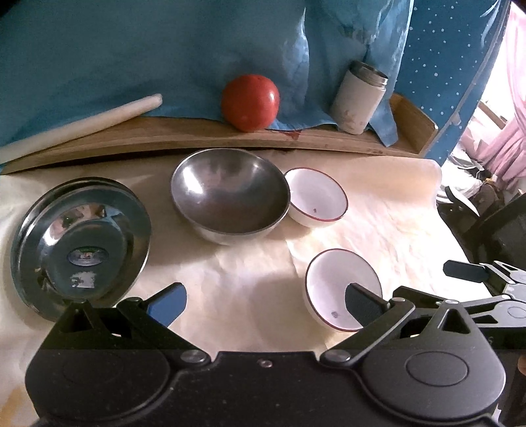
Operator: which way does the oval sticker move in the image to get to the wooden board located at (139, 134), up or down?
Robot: up
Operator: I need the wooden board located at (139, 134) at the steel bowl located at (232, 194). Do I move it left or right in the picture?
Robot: right
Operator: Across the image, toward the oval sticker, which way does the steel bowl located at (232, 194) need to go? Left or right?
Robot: left
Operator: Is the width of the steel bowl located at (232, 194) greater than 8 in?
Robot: no
